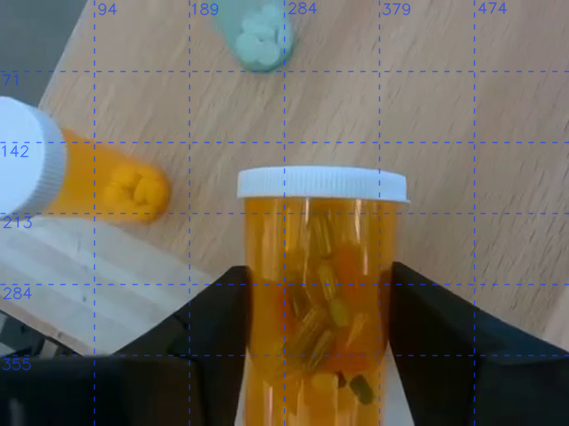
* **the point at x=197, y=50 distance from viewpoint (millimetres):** 139
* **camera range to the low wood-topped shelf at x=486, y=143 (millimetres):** 121
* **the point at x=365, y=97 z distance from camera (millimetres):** 128
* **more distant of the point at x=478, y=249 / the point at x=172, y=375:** point at x=478, y=249
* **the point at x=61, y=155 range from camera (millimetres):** 83
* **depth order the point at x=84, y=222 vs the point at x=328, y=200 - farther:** point at x=84, y=222
